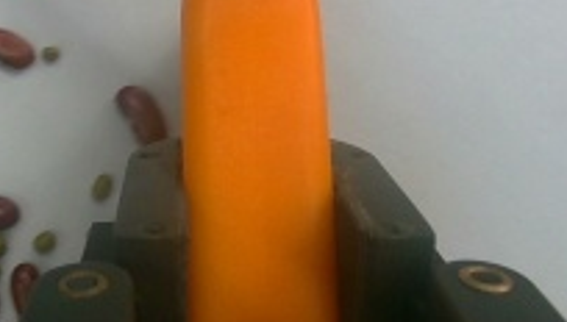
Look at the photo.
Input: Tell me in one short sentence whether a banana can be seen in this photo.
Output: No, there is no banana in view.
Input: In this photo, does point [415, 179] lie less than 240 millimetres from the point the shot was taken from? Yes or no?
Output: yes
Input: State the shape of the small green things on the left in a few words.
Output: Small and roundish or oval
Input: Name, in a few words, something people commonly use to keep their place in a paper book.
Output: A bookmark
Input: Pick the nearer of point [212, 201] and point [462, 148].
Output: point [212, 201]
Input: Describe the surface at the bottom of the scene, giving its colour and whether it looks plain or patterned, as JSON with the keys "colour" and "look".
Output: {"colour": "white or light grey", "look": "plain"}
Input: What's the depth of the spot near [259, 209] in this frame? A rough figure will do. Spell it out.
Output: seventy-three millimetres
